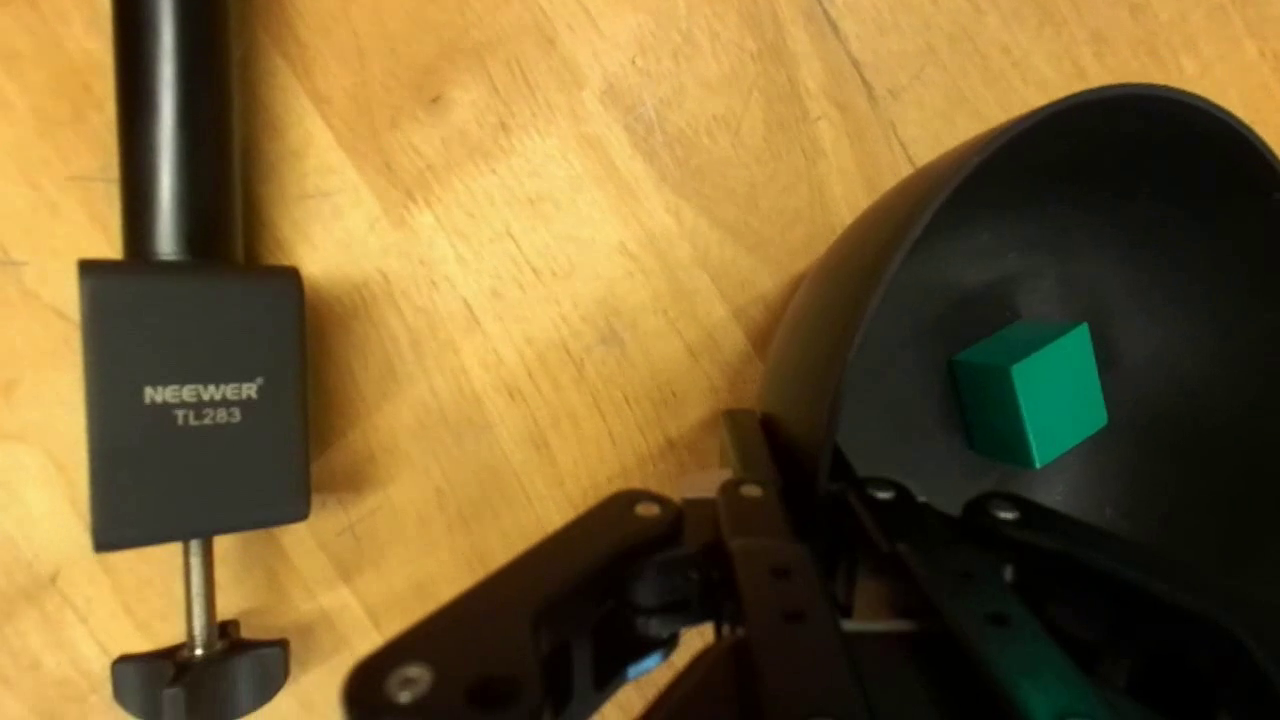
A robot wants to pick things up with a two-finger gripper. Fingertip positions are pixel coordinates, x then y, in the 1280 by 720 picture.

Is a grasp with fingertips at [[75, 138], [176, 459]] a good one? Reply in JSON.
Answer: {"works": false, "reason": "finger_hits_object"}

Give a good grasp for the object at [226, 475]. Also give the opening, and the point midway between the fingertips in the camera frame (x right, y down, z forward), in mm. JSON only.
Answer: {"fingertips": [[171, 234], [264, 547]], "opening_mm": 88, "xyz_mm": [-115, 8, 198]}

